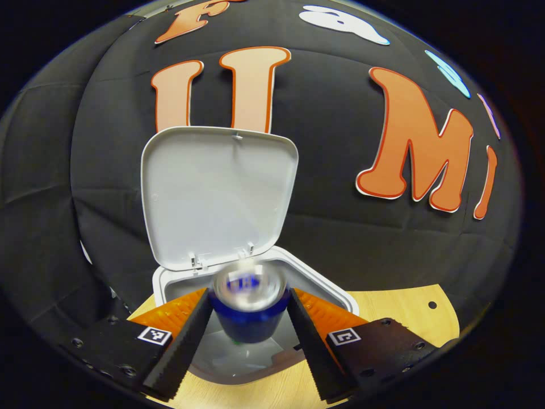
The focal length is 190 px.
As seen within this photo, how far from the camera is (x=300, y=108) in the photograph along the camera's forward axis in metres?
0.28

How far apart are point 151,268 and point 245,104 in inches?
26.36

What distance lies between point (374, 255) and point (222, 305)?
16.82 inches

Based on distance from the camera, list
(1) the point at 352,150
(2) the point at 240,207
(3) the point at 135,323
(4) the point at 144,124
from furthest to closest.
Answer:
(4) the point at 144,124 → (1) the point at 352,150 → (2) the point at 240,207 → (3) the point at 135,323

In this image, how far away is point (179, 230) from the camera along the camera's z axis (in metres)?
0.20

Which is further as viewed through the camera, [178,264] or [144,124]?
[144,124]

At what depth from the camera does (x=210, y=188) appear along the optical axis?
0.669 feet

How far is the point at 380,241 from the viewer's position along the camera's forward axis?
14.85 inches

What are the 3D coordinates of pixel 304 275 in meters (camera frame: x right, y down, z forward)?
(0.053, 0.126, 0.262)

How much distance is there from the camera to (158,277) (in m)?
0.18

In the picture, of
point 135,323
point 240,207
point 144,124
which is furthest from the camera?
point 144,124

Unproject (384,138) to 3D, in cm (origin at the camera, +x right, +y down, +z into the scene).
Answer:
(21.6, -13.9, 27.2)

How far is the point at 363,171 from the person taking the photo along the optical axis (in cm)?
31.2

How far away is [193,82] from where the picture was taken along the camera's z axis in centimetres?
28.2

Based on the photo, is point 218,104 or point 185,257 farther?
point 218,104

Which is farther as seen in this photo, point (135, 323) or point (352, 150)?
point (352, 150)

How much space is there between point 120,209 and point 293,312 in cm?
56.4

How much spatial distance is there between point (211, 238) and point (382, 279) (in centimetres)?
51.8

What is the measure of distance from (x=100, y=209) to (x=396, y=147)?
0.82 m

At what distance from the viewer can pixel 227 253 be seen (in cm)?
26.8

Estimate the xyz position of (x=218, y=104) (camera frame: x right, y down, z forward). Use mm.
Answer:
(-102, -233, 301)

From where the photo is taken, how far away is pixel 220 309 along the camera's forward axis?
0.351ft

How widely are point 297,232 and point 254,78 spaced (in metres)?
0.37
